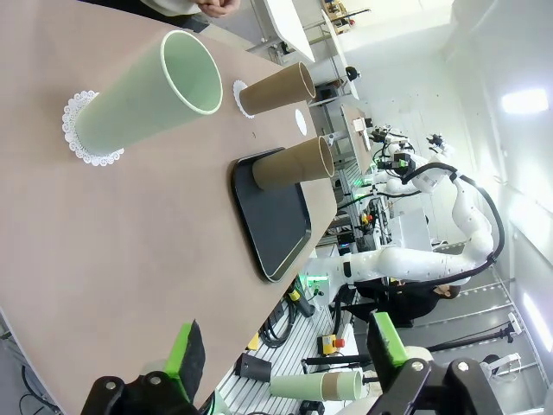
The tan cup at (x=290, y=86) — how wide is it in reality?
7.1cm
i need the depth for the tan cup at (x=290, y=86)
61.6cm
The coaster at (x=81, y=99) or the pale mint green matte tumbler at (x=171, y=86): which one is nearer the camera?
the pale mint green matte tumbler
